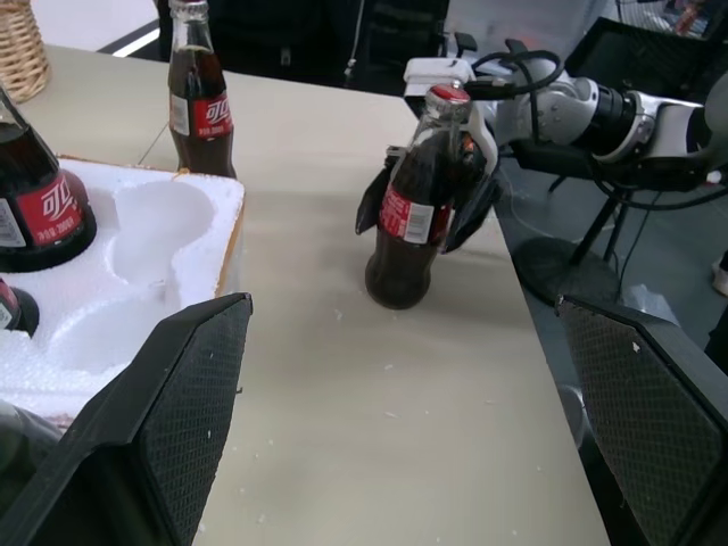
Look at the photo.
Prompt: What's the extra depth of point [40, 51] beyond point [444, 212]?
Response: 22.1 centimeters, approximately.

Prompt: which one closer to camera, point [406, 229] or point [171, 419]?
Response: Point [171, 419], it seems.

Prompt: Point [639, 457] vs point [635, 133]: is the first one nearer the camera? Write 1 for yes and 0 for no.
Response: 1

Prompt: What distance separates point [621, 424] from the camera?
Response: Depth: 7.8 centimeters.

